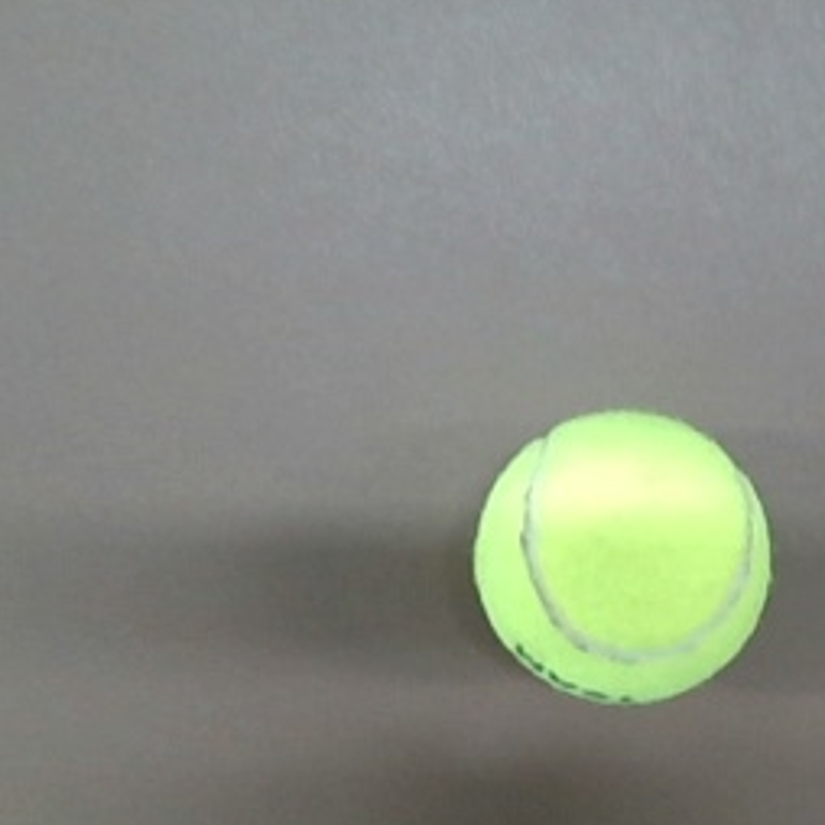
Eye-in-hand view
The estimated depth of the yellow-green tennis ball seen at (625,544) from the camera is 10.5 inches.
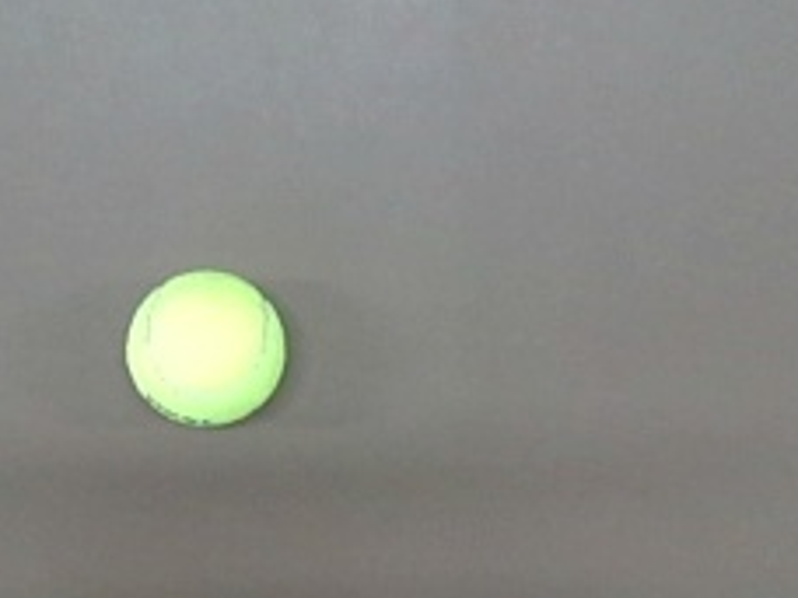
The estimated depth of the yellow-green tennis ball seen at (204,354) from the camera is 22.0 inches.
